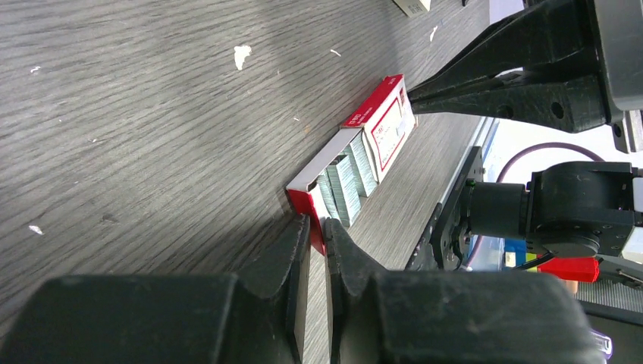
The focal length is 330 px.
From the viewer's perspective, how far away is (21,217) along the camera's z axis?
7.3 centimetres

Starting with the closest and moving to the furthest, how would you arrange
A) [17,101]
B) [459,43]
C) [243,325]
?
[243,325] → [17,101] → [459,43]

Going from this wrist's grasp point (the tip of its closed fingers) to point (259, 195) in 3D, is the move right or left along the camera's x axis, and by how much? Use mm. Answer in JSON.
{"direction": "left", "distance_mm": 22}

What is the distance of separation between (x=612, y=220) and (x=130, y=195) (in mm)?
349

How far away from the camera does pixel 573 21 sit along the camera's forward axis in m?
0.121

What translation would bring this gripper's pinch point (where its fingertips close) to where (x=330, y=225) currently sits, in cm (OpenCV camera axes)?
(0.6, -0.2, -2.2)

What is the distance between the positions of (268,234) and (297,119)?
0.053 metres

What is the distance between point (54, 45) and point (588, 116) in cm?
17.7

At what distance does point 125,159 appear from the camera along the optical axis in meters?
0.090

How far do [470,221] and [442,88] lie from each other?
218 millimetres

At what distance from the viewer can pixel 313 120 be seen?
159 mm

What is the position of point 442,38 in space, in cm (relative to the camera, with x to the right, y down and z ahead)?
(11.8, -14.1, 31.6)

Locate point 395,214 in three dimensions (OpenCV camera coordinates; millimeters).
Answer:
(55, 23, 244)

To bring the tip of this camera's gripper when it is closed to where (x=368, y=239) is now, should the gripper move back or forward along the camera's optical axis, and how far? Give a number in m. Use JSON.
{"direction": "forward", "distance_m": 0.062}

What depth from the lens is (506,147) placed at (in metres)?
0.631

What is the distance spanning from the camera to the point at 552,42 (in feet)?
0.414

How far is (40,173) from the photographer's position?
76mm

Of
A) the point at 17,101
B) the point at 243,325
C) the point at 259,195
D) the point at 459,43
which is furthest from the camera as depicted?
the point at 459,43

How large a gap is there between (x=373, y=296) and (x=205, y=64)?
0.331 ft

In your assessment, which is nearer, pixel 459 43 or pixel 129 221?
pixel 129 221

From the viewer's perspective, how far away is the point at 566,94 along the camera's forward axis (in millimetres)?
127

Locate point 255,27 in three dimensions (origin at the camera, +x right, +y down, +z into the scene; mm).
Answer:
(-25, -60, 126)

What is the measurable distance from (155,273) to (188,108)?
0.173 feet

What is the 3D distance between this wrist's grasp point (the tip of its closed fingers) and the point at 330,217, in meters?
0.008

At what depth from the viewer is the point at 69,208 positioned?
8.1 centimetres

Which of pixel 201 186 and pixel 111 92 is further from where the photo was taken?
pixel 201 186

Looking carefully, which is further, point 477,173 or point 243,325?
point 477,173
